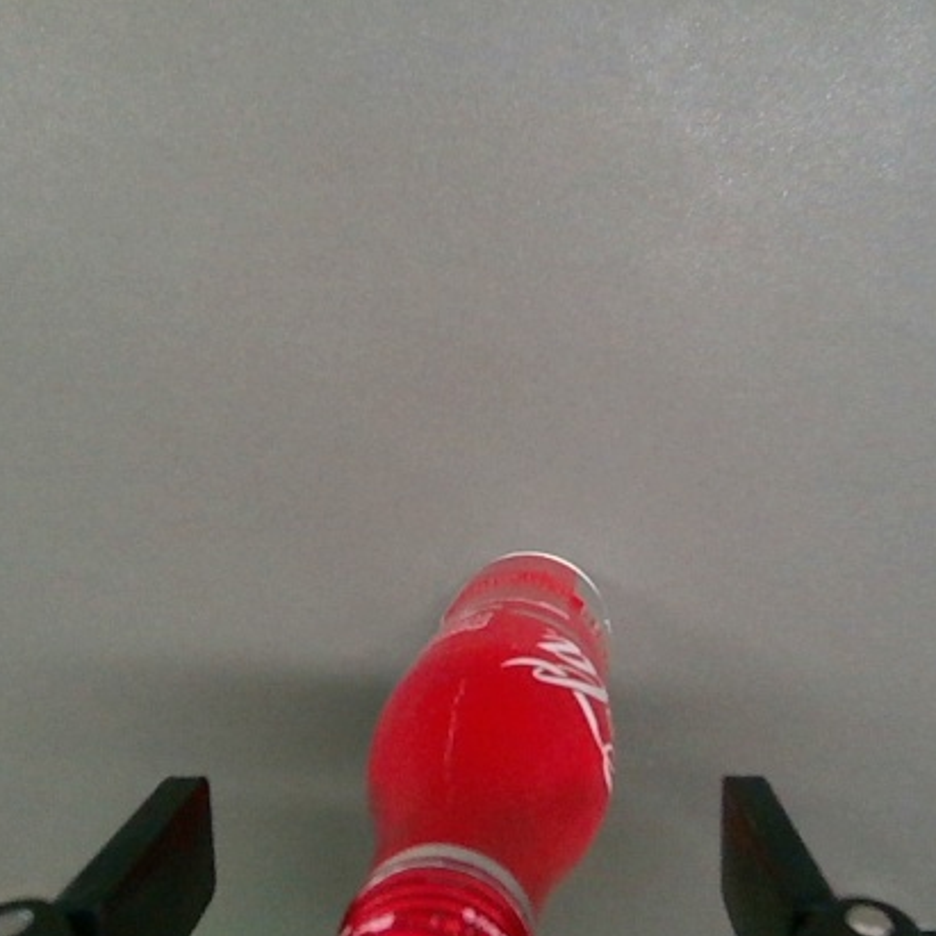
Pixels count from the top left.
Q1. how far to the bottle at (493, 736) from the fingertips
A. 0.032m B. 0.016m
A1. B. 0.016m

